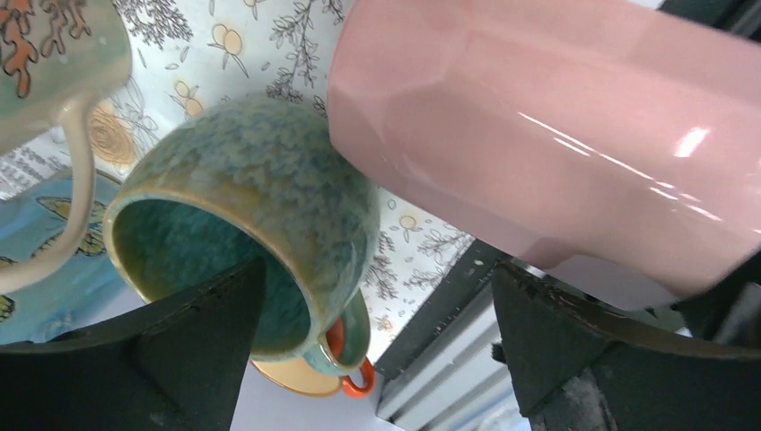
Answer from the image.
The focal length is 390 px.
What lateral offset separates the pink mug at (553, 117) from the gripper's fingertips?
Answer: Right by 4.1 cm
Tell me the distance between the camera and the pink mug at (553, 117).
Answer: 8.8 cm
